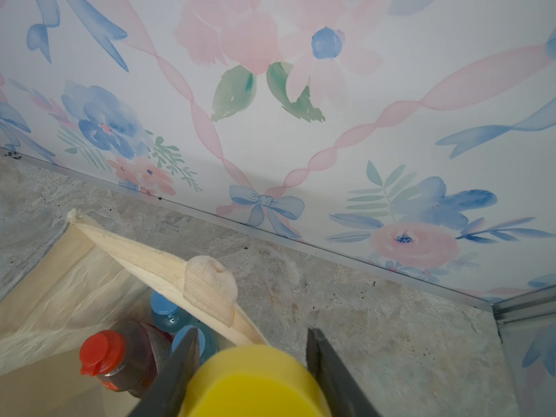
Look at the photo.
- closest to cam between the ribbed strap handle @ (209, 289) and the spot at (82, 165)?
- The ribbed strap handle @ (209, 289).
- How far is the spot at (506, 233) from me, looking through this camera?
- 385 millimeters.
- Check which of the spot at (185, 289) and the spot at (358, 327) is farther from the camera.
- The spot at (358, 327).
